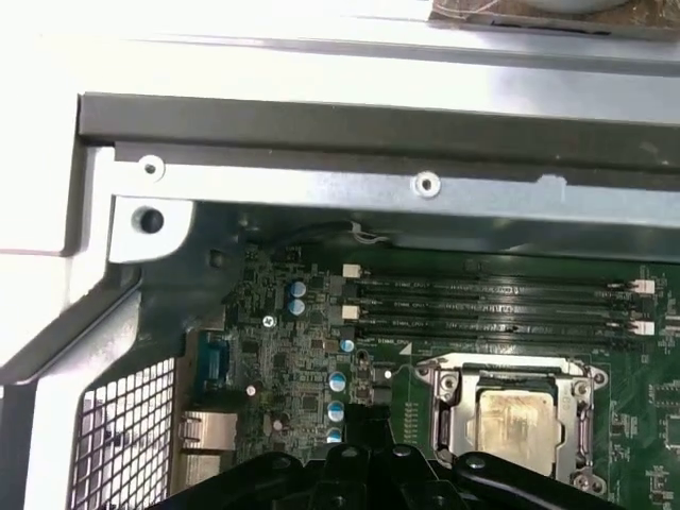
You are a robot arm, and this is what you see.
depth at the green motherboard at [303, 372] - 22.0 centimeters.
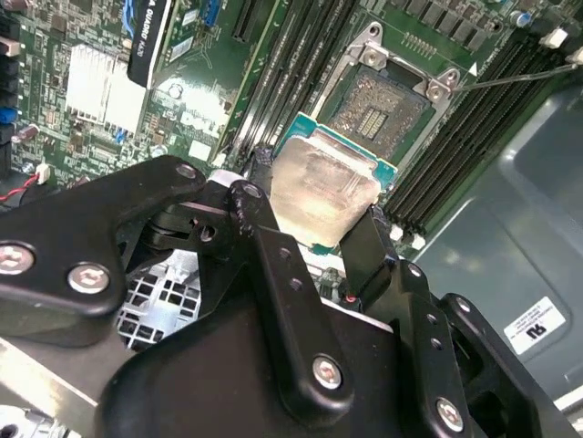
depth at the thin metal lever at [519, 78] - 20.9 centimeters.
